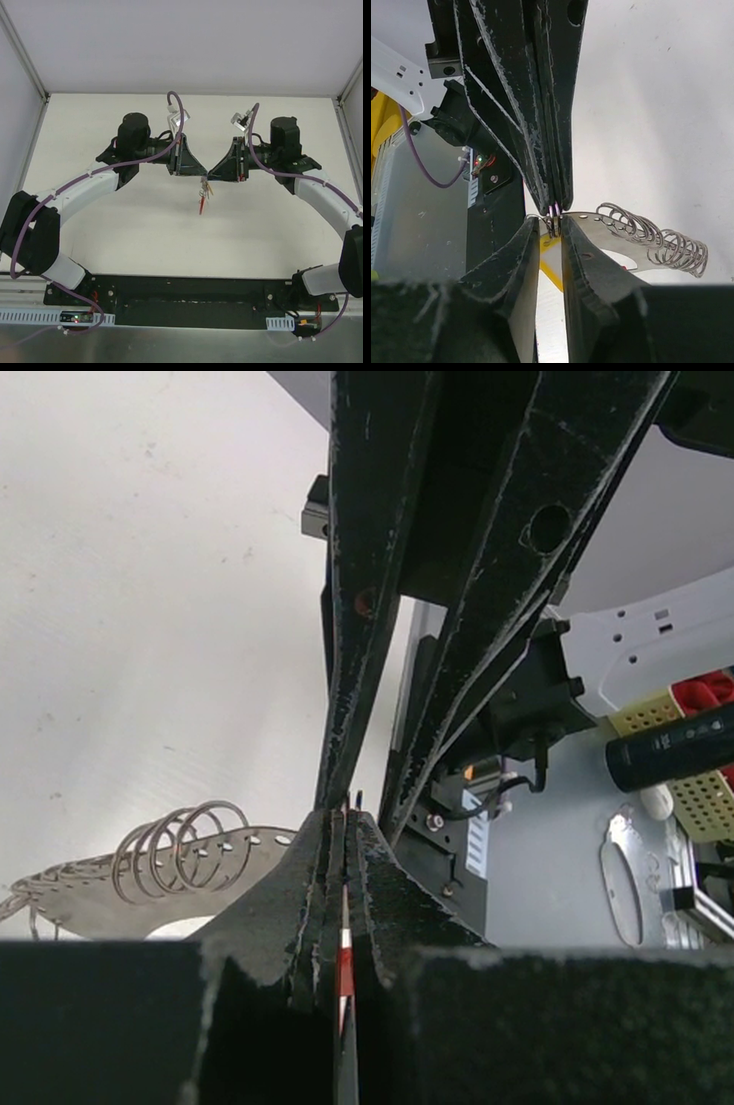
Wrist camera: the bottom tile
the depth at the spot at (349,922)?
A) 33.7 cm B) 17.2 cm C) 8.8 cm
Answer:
C) 8.8 cm
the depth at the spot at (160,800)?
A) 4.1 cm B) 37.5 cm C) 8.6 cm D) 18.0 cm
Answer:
B) 37.5 cm
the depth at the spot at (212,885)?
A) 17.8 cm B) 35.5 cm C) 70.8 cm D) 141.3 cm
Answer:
A) 17.8 cm
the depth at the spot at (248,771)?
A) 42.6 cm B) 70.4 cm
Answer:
A) 42.6 cm
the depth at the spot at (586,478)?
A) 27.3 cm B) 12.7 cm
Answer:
B) 12.7 cm
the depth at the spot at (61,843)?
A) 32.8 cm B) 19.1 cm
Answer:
A) 32.8 cm
